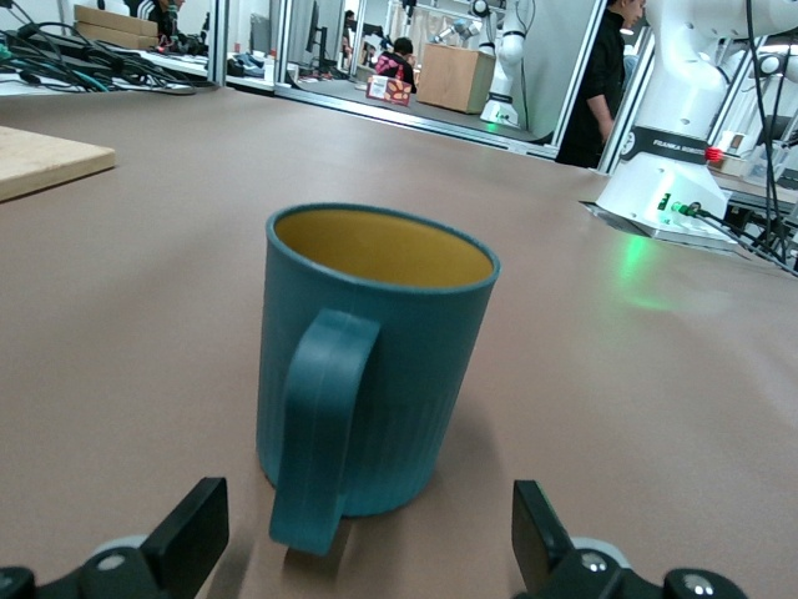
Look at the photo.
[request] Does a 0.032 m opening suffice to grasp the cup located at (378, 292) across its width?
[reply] No
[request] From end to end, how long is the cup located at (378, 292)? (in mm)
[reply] 115
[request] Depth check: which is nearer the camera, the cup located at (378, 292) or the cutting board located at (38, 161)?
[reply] cup
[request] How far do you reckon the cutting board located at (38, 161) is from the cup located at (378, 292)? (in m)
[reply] 0.436
